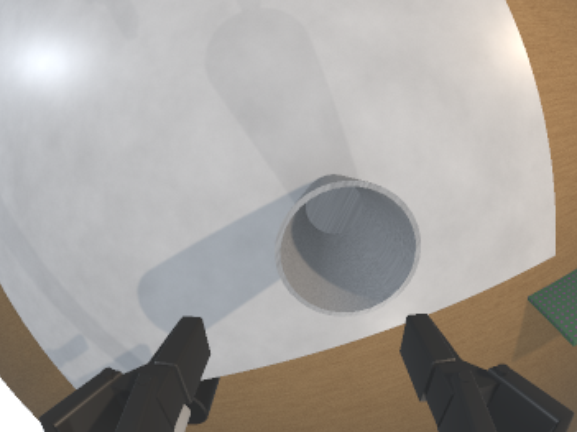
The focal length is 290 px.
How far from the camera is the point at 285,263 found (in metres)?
0.155

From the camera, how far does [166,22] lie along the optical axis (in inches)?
8.14

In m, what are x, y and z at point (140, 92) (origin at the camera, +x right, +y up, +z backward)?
(-0.136, 0.116, -0.226)

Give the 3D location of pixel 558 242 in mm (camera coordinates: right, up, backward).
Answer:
(1430, -86, -1054)

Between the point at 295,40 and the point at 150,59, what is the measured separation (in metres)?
0.129

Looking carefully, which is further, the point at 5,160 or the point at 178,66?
the point at 5,160

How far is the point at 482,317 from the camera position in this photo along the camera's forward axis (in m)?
1.206

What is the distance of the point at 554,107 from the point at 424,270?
4.599 ft

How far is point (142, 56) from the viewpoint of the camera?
8.53 inches

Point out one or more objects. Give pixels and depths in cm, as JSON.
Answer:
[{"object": "cup", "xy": [347, 247], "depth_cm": 22.1}]

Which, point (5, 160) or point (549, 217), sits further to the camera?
point (5, 160)

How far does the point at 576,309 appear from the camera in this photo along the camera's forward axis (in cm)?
86.8

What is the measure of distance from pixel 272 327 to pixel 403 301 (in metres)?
0.139

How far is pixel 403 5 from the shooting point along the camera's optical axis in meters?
0.190

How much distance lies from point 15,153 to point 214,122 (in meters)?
0.287

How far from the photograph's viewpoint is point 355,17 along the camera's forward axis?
0.198 m

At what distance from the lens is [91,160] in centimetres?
24.7
